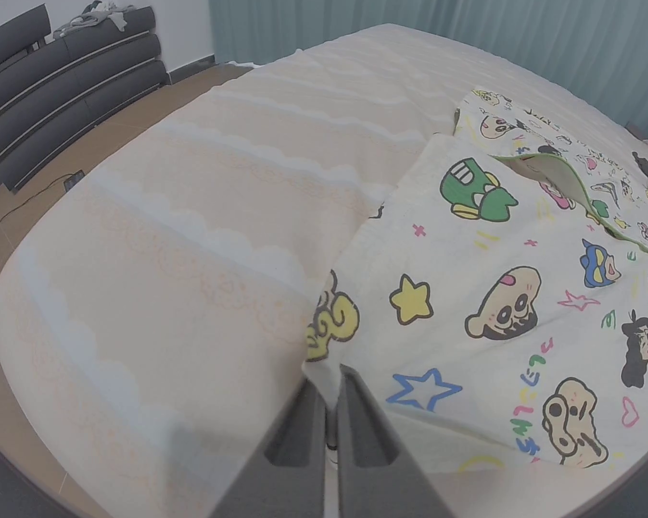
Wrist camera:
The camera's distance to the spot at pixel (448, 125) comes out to 8.4 inches.
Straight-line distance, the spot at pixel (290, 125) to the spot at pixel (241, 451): 8.4 inches.
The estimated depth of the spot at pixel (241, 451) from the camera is 2.8 inches.
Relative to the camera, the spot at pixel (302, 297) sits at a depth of 4.2 inches.
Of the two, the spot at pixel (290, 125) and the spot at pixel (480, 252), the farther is the spot at pixel (290, 125).
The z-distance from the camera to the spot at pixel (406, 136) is 7.6 inches.
